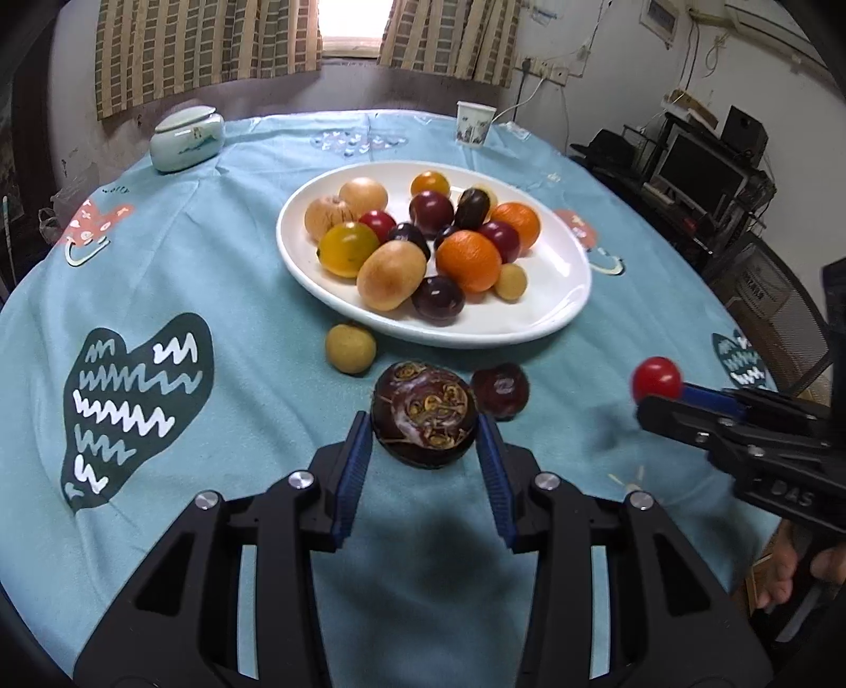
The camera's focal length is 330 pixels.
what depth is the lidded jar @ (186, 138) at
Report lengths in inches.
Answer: 12.6 in
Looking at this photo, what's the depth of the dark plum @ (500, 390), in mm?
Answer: 167 mm
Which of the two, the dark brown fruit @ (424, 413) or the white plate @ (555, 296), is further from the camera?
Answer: the white plate
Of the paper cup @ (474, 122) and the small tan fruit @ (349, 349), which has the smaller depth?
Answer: the small tan fruit
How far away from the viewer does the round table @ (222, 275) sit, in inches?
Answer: 8.5 in
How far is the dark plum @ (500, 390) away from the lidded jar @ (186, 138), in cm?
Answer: 52.9 cm
